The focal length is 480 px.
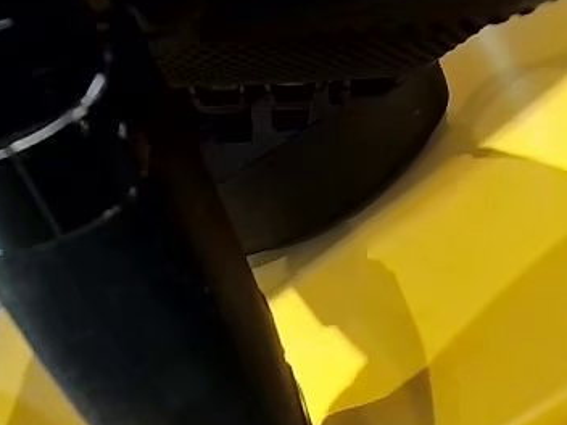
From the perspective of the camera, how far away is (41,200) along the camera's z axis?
0.05m

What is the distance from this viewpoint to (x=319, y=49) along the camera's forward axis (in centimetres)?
6.5

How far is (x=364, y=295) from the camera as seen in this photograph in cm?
12.9

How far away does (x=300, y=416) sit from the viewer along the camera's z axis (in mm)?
71

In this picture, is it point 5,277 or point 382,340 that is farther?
point 382,340

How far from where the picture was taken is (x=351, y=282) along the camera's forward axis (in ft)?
0.45

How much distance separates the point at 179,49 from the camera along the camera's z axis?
0.203ft

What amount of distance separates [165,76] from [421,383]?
0.252 feet

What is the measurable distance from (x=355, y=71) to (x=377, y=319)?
0.07 metres

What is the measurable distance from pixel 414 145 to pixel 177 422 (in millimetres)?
126

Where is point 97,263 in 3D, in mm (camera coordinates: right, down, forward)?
(-21, 6, 52)

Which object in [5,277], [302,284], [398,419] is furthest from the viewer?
[302,284]

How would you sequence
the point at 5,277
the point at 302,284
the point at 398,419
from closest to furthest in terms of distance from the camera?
the point at 5,277, the point at 398,419, the point at 302,284

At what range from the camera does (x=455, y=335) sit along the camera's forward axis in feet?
0.34

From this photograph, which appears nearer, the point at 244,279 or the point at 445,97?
the point at 244,279

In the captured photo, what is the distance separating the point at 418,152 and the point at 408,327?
70 millimetres

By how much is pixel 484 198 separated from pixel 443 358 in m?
0.05

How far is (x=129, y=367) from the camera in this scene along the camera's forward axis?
0.187ft

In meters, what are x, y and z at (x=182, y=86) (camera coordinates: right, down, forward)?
(-0.014, -0.018, 0.071)

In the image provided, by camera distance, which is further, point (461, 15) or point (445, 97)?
point (445, 97)

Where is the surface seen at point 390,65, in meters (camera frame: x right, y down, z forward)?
(0.015, -0.021, 0.073)

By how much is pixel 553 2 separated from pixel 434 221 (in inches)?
4.13

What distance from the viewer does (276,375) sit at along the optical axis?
0.219 ft
